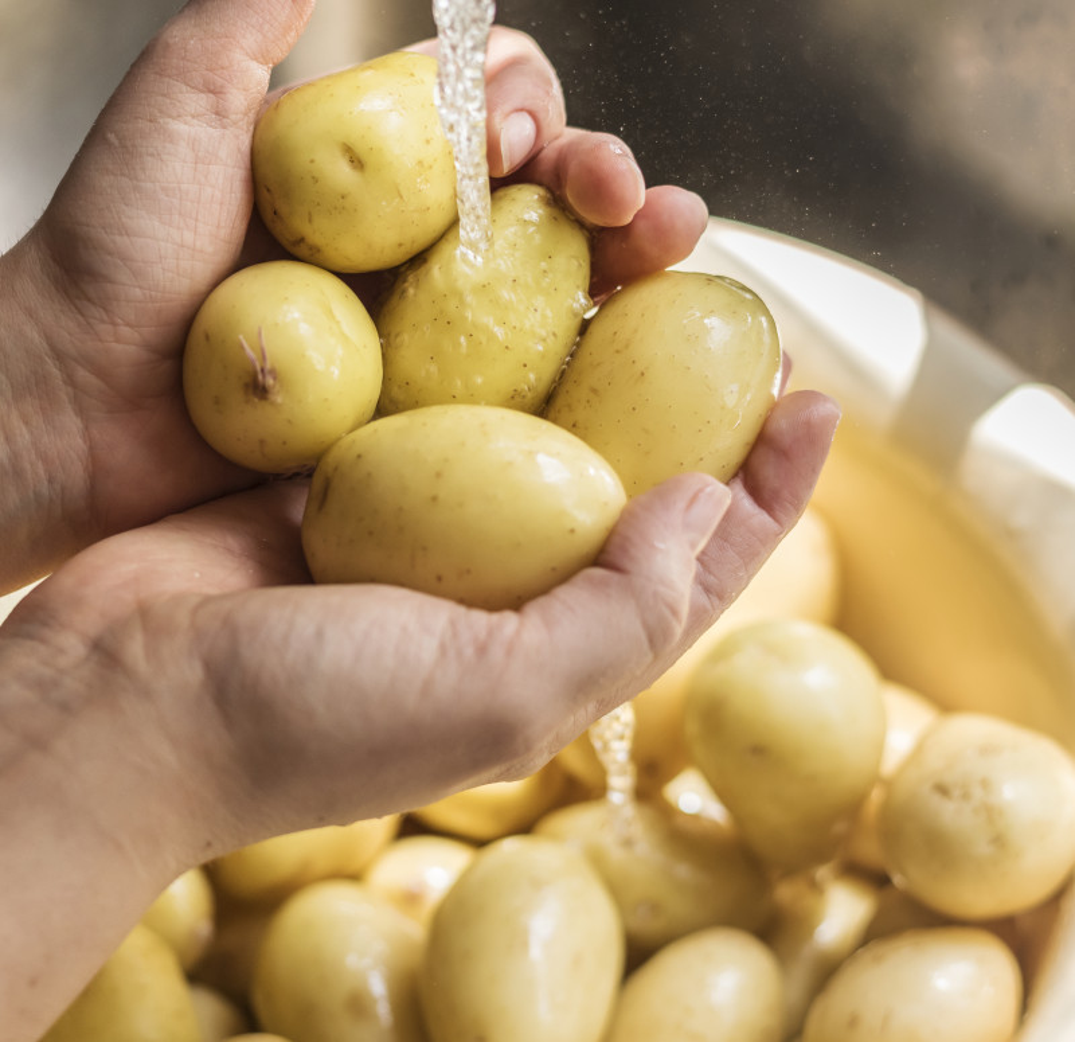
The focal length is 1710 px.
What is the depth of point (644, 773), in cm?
50.1
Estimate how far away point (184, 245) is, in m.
0.397
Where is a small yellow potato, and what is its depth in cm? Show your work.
Position in the image: (461, 504)
Edge pixels: (308, 507), (625, 502)
Apparent size = √((625 - 308)² + (507 - 502)²) = 317 px
Actual size ≈ 6.3 cm
Depth = focal length × actual size / apparent size = 1710 × 6.3 / 317 = 34.0 cm
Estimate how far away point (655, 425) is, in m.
0.372
